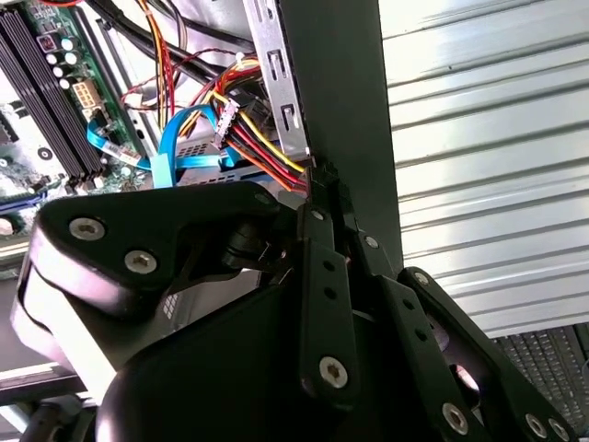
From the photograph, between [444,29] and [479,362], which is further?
[444,29]

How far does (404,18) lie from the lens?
0.29 meters

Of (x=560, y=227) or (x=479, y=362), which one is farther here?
(x=560, y=227)

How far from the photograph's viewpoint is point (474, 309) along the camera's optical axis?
472mm

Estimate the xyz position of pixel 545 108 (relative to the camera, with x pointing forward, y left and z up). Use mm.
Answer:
(331, -232, 102)

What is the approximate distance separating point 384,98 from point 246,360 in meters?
0.12

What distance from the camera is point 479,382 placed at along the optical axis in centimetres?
9.3

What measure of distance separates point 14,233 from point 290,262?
381 mm

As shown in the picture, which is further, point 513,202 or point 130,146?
point 513,202

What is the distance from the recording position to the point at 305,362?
6.4 centimetres

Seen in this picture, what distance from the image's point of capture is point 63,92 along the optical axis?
287 millimetres

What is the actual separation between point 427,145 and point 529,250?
0.649ft

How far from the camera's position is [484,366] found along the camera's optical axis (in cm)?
9.3

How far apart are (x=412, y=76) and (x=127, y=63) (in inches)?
9.37

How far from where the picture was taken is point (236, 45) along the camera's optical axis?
28.5cm

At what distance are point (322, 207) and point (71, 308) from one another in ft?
0.27

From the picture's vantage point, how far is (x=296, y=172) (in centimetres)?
16.8

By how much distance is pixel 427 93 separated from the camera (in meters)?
0.32

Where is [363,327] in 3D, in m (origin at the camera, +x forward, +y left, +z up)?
(0.089, -0.017, -0.027)

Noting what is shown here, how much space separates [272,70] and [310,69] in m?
0.02

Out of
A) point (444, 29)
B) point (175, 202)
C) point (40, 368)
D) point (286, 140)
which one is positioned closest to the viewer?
point (175, 202)

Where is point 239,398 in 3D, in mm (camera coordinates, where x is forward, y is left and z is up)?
(61, 9, -30)

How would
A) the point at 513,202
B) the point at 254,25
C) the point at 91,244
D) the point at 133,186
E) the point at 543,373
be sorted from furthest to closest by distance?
the point at 543,373 → the point at 513,202 → the point at 133,186 → the point at 254,25 → the point at 91,244
